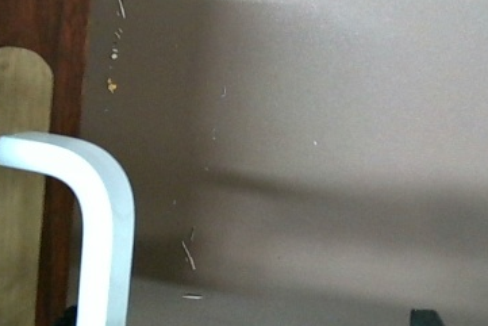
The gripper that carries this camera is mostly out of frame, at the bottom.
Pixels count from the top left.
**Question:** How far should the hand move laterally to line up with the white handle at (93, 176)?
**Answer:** 3.7 centimeters to the left.

